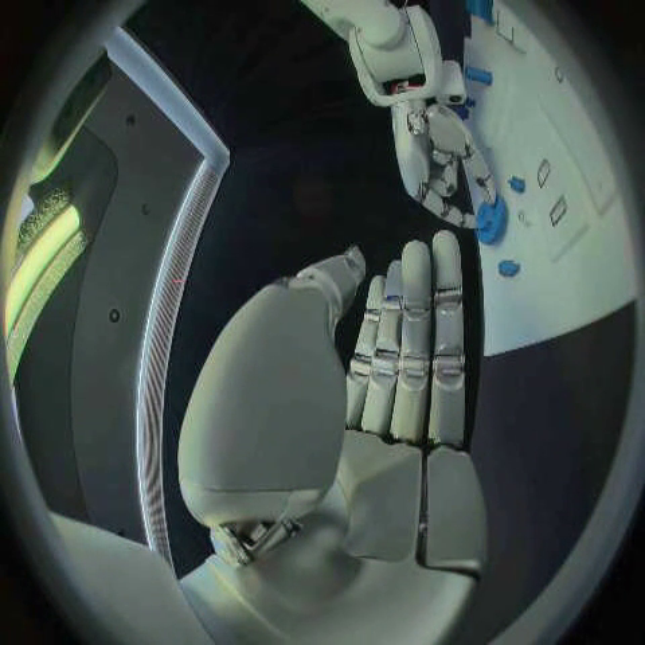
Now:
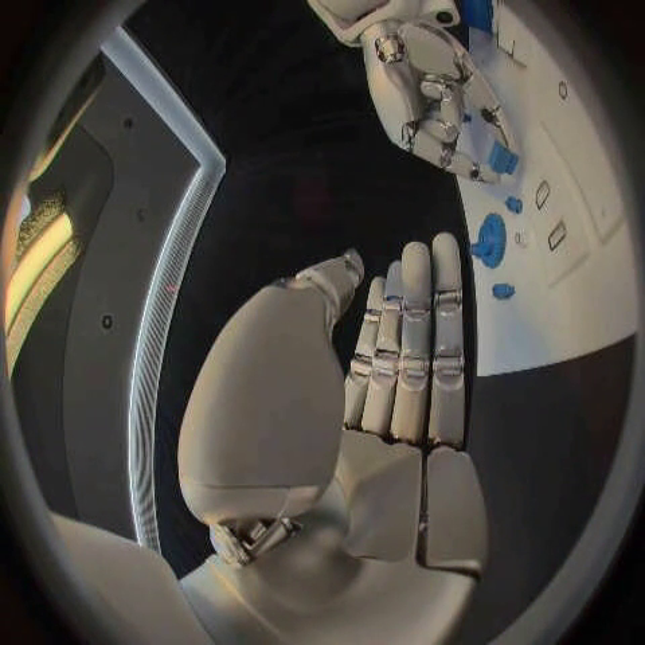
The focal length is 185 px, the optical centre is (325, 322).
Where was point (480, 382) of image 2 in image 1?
[487, 362]
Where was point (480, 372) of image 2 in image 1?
[487, 352]
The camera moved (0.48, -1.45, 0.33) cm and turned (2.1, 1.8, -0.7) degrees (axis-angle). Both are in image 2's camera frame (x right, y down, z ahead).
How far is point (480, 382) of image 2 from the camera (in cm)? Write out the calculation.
Same point in image 1: (487, 362)
Lens distortion: too large to triangulate
Depth by eye: about 21.6 cm
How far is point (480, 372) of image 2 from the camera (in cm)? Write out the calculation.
Same point in image 1: (487, 352)
Lens distortion: too large to triangulate
Depth by eye: about 21.8 cm
